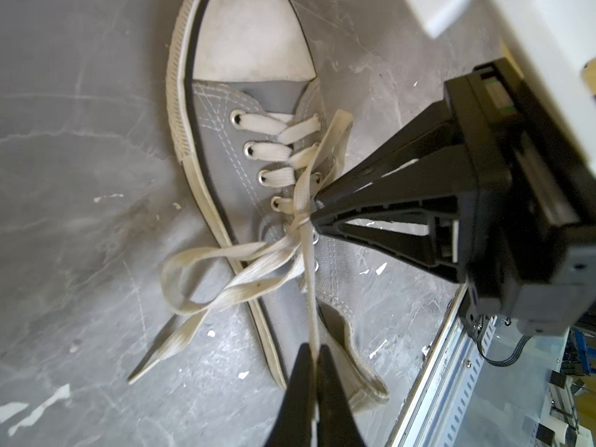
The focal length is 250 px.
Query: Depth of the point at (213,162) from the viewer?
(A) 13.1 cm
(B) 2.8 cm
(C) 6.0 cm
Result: A
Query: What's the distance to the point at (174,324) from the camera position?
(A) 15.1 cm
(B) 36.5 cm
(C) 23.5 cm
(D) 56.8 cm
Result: A
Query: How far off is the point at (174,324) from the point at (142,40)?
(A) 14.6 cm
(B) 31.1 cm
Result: A
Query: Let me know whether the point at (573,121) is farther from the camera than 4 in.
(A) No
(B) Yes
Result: A
